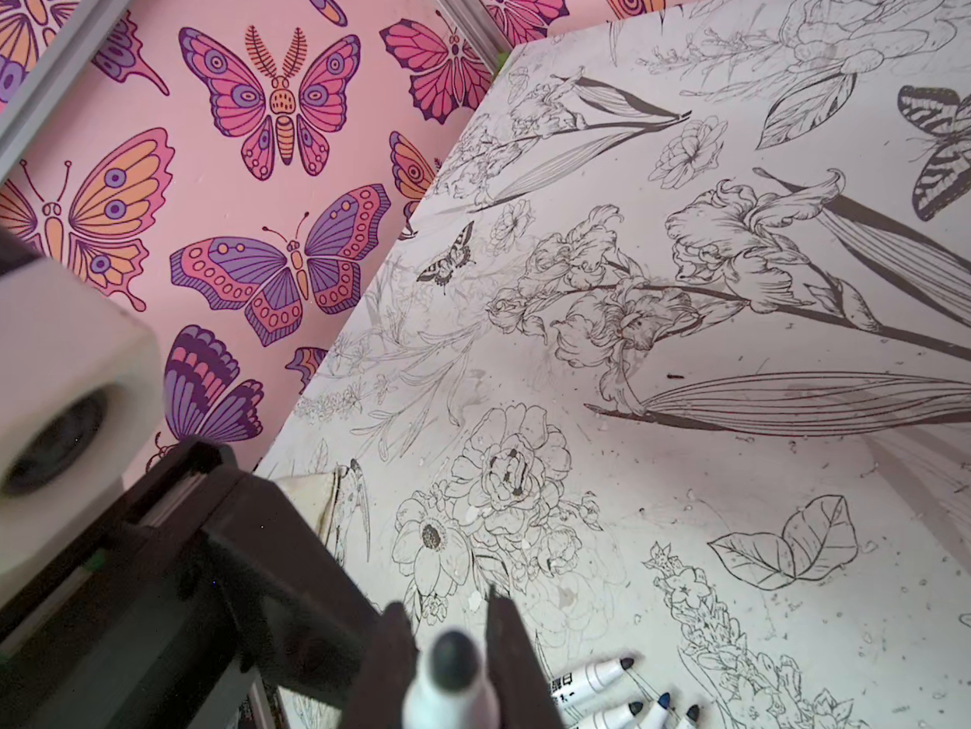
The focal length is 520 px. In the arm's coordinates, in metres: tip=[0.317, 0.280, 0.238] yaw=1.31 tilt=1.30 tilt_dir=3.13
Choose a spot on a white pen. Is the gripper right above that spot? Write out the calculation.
White pen: pixel (449, 719)
Where the gripper would land: (449, 634)
Gap right in the image ≈ 0.020 m
Gap up in the image ≈ -0.016 m
Image right, in the arm's axes = (cos(yaw), sin(yaw)) = (cos(1.31), sin(1.31)) = (0.258, 0.966)
Image up, in the arm's axes = (-sin(yaw), cos(yaw)) = (-0.966, 0.258)
Move = gap right × image right + gap up × image up = 0.020 × (0.258, 0.966) + (-0.016) × (-0.966, 0.258) = (0.021, 0.015) m
Target = tip + move = (0.317, 0.280) + (0.021, 0.015) = (0.338, 0.295) m
Length of the move = √(0.021² + 0.015²) = 0.026 m
Lined up (within 0.02 m)? 0.026 ≥ 0.02, so no
